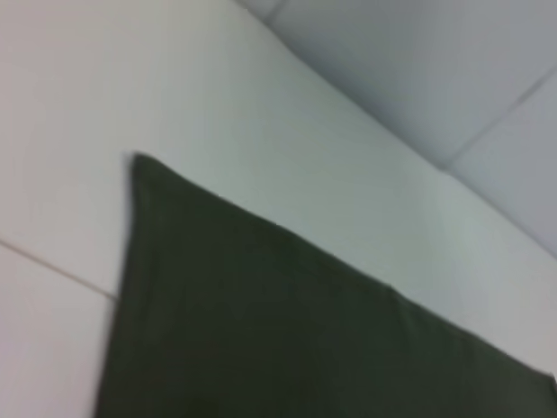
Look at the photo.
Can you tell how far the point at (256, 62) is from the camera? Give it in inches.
26.5 in
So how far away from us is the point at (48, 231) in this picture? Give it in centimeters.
29.7 cm
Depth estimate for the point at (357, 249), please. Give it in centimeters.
52.4 cm
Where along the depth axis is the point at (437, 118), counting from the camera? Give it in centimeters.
85.9 cm
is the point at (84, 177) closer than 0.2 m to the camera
no
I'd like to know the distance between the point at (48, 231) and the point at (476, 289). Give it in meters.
0.515 m
